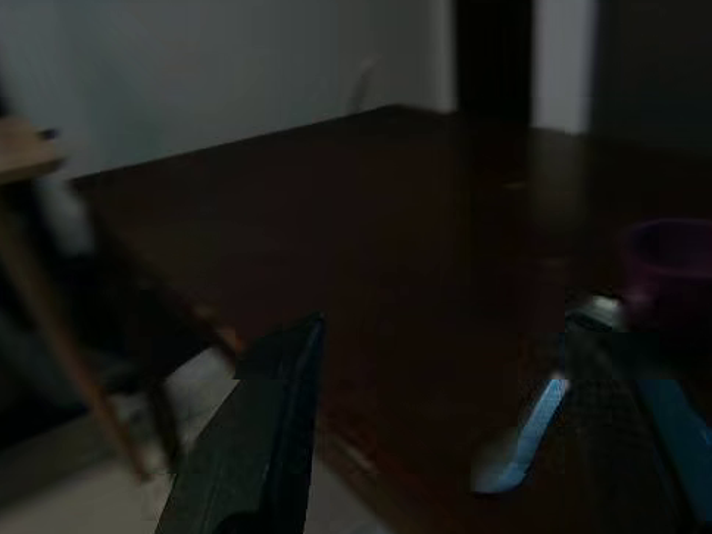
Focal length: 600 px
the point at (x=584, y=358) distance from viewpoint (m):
0.098
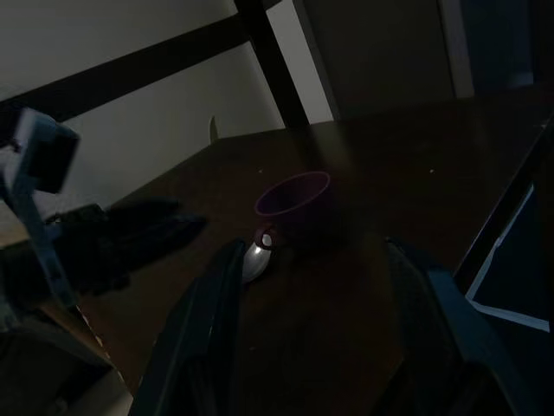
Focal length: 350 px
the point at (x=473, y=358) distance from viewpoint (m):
0.064
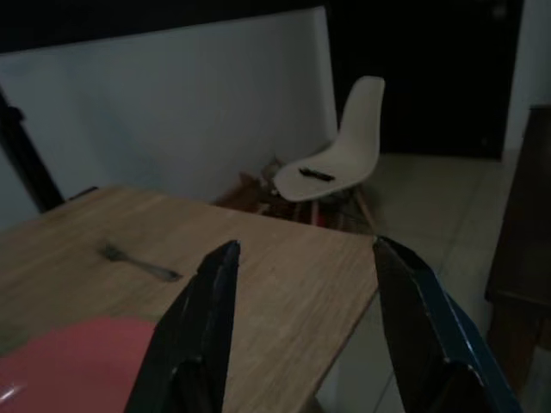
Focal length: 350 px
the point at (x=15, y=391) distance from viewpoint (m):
0.288
